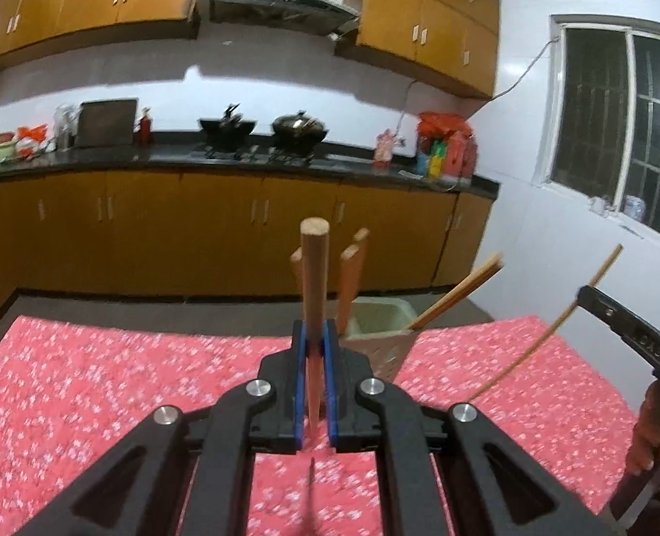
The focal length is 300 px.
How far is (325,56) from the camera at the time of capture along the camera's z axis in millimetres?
1578

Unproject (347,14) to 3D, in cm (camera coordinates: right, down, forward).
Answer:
(11.3, -129.4, 112.5)

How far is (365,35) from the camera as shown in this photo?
49.90 inches

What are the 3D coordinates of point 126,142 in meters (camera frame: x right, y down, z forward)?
(-1.202, -0.738, 1.361)

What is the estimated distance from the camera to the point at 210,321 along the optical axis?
4.575ft

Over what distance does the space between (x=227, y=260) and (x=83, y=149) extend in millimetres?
1145

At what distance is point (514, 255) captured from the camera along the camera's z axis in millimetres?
1691

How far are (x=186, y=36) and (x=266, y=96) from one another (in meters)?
0.655

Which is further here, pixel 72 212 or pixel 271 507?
pixel 72 212

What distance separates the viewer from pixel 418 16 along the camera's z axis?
1.270 metres

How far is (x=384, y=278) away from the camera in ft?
5.927

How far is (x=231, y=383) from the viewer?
0.371 meters

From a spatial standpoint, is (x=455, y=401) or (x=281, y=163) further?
(x=281, y=163)

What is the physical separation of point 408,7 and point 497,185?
1313 mm

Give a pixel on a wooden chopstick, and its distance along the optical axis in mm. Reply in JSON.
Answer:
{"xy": [314, 289], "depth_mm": 92}

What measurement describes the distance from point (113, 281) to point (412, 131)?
218.8 cm

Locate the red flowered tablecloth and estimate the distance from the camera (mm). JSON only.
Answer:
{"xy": [96, 386], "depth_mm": 287}

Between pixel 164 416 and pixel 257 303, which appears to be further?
pixel 257 303

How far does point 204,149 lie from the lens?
139.2cm
